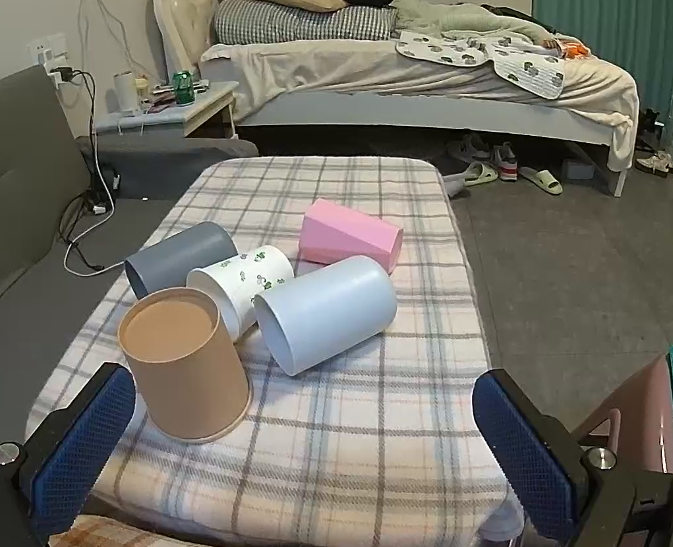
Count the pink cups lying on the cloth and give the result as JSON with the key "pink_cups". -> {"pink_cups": 1}
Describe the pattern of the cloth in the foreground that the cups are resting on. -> The cups are on a pale cloth with a plaid pattern.
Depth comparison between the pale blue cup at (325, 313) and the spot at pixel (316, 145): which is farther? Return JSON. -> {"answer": "spot at pixel (316, 145)"}
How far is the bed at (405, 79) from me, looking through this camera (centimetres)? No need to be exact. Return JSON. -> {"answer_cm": 149}
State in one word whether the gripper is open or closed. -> Open
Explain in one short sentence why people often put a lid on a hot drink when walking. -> A lid helps stop the drink from spilling and keeps it warm for longer.
